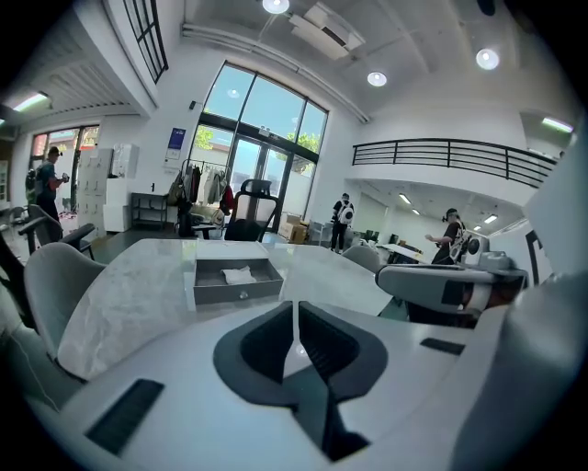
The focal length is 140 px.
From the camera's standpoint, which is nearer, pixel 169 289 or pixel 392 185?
pixel 169 289

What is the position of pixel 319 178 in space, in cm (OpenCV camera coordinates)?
(78.3, -175.2, 403.5)

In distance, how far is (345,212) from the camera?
2.948 m

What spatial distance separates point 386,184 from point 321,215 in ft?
8.152

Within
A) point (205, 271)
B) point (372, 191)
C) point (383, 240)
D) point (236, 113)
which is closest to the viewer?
point (205, 271)

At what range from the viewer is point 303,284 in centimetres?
48.9

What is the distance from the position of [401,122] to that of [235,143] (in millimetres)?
4794

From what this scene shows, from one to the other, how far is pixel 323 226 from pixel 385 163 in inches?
107.89

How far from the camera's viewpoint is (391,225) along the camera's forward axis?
5.482 metres

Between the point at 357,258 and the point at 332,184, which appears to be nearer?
the point at 357,258

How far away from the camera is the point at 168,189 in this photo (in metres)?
2.182

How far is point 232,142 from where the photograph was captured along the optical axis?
2.813 meters

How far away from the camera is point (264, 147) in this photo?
3302 millimetres

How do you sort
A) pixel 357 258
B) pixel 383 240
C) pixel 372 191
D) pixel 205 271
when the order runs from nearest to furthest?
1. pixel 205 271
2. pixel 357 258
3. pixel 372 191
4. pixel 383 240

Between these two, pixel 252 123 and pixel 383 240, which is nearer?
pixel 252 123

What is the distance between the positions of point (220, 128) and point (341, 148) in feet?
12.087

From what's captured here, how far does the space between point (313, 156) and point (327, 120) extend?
1.420 meters

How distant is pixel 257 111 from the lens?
282.4 cm

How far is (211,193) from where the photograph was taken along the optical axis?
2.519 meters

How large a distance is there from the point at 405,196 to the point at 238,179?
543.0 centimetres

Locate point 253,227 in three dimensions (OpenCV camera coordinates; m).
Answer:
(-0.380, -0.069, 1.264)

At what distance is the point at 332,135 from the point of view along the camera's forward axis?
379.6 centimetres

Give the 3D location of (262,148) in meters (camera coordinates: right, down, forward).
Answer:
(-0.834, -2.301, 3.290)
